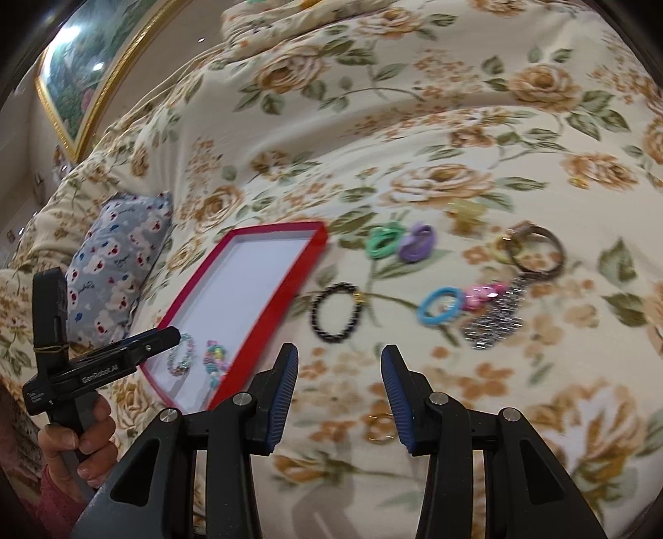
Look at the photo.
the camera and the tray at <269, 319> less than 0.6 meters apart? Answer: yes
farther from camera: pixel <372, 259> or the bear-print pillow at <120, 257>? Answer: The bear-print pillow at <120, 257> is deeper.
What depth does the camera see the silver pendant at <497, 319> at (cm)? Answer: I'd say 17.3 centimeters.
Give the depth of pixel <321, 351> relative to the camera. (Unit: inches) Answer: It's roughly 9.1 inches from the lens.
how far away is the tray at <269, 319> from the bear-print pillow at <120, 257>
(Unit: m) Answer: ~0.625 meters
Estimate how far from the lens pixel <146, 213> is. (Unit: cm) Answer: It's about 63.5 centimeters away.
